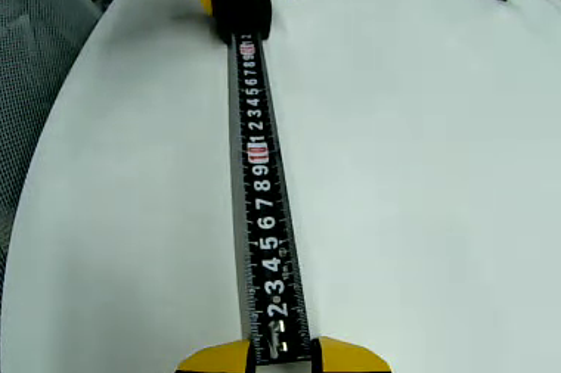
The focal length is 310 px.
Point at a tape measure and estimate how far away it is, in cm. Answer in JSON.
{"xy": [272, 291], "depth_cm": 12.9}
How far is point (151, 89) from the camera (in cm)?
20.3
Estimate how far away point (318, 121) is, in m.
0.18
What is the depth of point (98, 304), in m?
0.13
